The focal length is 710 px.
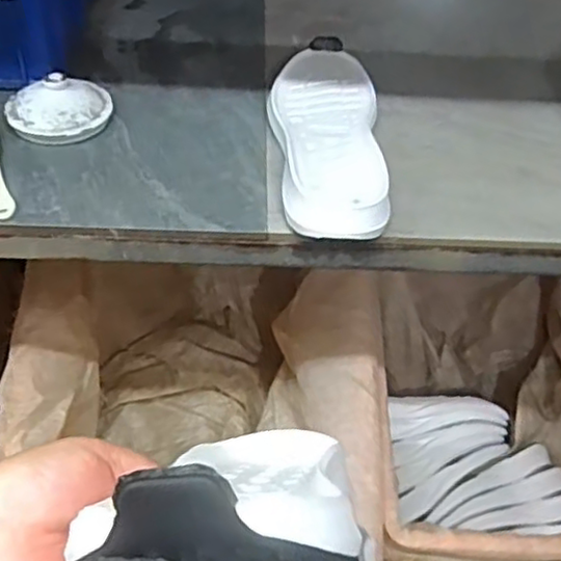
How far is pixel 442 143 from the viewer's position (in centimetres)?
72.7

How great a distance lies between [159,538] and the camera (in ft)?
0.679

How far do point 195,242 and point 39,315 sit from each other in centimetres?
40.8

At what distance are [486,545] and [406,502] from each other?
34.8cm

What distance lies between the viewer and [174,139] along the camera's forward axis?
0.708 metres

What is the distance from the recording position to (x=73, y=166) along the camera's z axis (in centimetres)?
66.0

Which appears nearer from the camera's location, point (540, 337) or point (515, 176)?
point (515, 176)

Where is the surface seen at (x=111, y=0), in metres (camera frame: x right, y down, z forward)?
(-0.221, -0.367, 0.925)

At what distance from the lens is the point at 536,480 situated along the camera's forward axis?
1269 millimetres

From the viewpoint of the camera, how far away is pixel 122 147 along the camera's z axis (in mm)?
694

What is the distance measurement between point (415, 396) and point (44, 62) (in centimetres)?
89.4

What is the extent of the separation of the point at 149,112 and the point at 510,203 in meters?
0.377

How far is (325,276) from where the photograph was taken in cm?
102.2

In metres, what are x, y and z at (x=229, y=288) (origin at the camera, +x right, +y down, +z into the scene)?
(-0.093, 0.014, 1.284)

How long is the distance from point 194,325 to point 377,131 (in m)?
0.610

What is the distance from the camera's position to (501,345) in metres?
1.441

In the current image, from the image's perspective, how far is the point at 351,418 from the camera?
3.069 ft

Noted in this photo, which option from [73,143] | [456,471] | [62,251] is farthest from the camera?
[456,471]

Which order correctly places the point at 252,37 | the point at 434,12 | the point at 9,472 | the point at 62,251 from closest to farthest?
the point at 9,472 < the point at 62,251 < the point at 252,37 < the point at 434,12

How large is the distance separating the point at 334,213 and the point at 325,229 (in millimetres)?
15

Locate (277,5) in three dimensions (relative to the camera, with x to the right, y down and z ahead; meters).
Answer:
(-0.004, -0.370, 0.954)

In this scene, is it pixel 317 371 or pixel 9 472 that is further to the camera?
pixel 317 371

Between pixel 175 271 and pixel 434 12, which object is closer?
pixel 434 12
